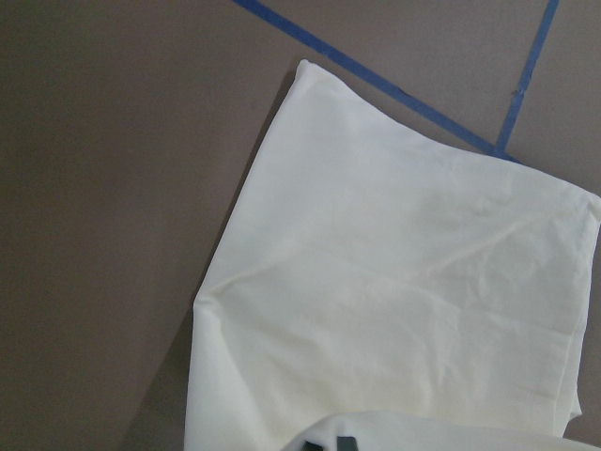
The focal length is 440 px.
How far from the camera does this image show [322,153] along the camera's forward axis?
328 mm

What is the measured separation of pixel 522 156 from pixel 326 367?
245 millimetres

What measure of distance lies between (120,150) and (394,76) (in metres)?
0.215

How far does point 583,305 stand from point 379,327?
19.4 centimetres

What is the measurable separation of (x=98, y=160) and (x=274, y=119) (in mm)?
125

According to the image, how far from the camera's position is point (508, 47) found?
380 mm

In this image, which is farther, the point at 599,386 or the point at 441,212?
the point at 599,386

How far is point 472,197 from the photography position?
0.349 m

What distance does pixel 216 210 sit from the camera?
31.1 cm

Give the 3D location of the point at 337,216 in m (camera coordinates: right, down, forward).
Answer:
(0.027, -0.009, 0.324)

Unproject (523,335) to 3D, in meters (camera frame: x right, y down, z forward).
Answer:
(0.185, 0.090, 0.363)

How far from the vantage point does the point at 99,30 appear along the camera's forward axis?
29.8cm

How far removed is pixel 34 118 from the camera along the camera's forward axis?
286 mm

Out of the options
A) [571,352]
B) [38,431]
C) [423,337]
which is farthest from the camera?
[571,352]

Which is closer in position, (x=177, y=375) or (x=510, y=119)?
(x=177, y=375)

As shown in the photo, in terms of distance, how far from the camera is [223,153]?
31.4 cm

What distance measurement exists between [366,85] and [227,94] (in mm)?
109

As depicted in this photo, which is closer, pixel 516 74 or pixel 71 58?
pixel 71 58

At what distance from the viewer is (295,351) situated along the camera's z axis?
0.310m

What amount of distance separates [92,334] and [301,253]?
5.92 inches

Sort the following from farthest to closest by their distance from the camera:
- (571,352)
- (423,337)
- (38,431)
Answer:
(571,352)
(423,337)
(38,431)

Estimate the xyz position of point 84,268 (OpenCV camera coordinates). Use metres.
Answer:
(-0.143, 0.027, 0.289)

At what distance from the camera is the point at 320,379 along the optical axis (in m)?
0.315
